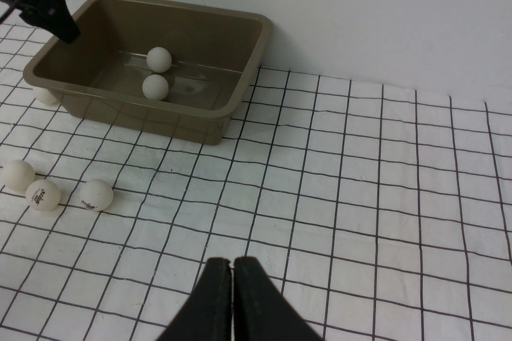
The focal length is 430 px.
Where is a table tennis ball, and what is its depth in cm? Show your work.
Position in the image: (43, 193)
Edges: (43, 179), (43, 211)
Apparent size = 211 - 179 = 32 px
Physical size ~ 4.0 cm
Depth = focal length * physical size / apparent size = 430 * 4.0 / 32 = 53.8 cm
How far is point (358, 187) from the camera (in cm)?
54.7
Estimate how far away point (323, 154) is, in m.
0.585
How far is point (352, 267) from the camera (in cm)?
47.9
